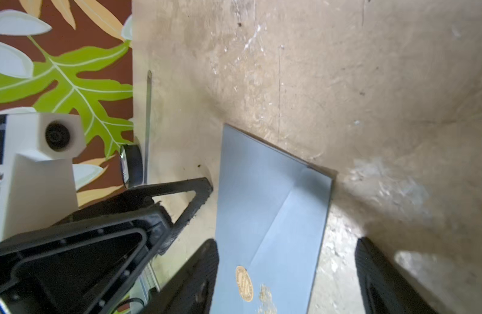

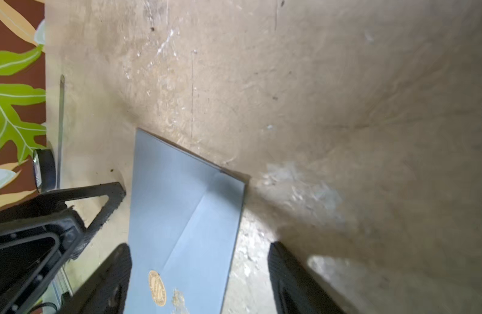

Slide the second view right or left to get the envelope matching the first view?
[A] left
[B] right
[B]
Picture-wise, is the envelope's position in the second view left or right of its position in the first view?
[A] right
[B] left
[B]
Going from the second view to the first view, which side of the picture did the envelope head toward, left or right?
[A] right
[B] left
[A]
